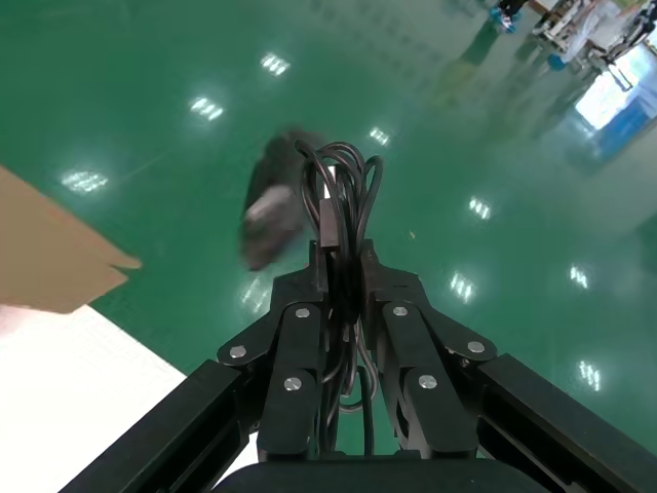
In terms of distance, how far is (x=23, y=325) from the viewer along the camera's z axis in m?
0.394

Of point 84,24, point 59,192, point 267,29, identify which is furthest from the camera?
point 267,29

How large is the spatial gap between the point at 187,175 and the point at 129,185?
0.088 m

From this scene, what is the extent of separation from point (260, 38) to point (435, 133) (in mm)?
526

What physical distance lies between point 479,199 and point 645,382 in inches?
20.99

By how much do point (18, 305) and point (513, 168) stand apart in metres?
1.341

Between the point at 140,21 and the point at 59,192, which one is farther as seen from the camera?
the point at 140,21

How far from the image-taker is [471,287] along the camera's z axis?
85.9 centimetres

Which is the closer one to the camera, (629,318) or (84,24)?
(84,24)

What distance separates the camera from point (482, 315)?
2.687 feet

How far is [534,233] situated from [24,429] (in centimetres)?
113.6

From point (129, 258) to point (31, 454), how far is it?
224 mm

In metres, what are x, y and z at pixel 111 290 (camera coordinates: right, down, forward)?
(-0.232, 0.047, 0.468)

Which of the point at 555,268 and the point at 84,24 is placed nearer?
the point at 84,24

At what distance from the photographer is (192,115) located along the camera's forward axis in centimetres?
73.5

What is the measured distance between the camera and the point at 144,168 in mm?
608

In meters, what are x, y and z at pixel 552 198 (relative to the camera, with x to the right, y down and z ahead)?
(0.686, -0.146, 1.392)

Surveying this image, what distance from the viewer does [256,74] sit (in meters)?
0.931

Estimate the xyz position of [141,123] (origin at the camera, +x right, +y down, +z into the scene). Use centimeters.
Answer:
(-28.1, -18.4, 66.1)

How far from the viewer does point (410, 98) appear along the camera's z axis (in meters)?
1.307

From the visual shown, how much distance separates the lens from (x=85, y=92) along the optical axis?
64.6 cm

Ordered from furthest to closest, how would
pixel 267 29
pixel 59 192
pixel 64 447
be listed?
pixel 267 29 > pixel 59 192 > pixel 64 447

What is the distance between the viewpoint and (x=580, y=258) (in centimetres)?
121.3
